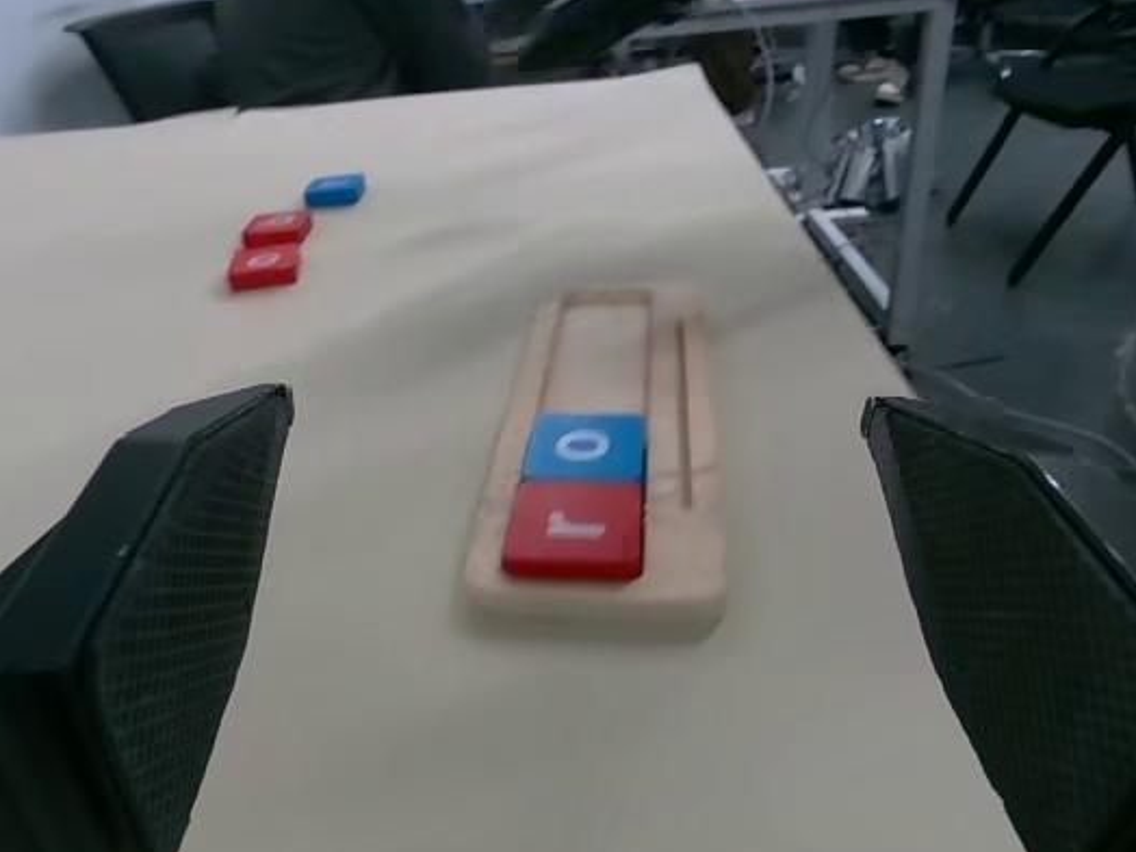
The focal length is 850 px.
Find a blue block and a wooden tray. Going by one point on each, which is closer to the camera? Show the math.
Blue block: pixel (573, 447), depth ≈ 22.1 cm
Wooden tray: pixel (608, 350), depth ≈ 27.6 cm
Compare the depths: 22.1 < 27.6
Answer: blue block
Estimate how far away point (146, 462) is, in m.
0.072
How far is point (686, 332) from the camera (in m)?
0.276
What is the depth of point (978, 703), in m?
0.077
